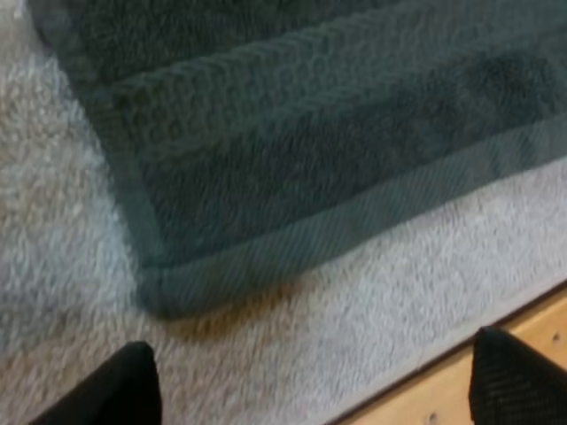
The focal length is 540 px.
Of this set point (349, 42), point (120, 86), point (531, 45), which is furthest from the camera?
point (531, 45)

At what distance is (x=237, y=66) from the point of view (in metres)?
0.166

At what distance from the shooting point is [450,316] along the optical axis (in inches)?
8.45

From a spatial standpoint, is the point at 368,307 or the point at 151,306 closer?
the point at 151,306

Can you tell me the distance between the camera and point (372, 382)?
20.4 centimetres

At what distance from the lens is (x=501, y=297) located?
22.5cm

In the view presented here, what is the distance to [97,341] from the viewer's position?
6.34 inches

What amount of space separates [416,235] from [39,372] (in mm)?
134

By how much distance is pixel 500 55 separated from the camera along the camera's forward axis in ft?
0.679

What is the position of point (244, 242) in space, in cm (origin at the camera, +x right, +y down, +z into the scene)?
(-1.6, 0.6, 17.4)

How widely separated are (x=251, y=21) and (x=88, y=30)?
0.047m

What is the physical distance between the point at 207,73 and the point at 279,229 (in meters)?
0.054

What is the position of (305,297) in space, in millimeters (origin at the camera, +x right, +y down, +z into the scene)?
(3, 26, 187)

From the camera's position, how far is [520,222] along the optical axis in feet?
0.733

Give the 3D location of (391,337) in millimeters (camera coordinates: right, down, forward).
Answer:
(36, 44, 204)

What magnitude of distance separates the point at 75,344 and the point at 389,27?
0.470 ft

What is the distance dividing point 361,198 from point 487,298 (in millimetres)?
75

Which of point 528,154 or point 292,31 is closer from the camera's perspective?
point 292,31

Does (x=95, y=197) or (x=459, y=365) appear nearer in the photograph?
(x=95, y=197)

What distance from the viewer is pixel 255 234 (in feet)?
0.574

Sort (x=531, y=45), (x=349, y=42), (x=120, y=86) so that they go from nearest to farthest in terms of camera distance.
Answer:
(x=120, y=86)
(x=349, y=42)
(x=531, y=45)

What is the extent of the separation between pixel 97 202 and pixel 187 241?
28 mm

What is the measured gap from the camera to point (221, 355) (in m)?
0.177
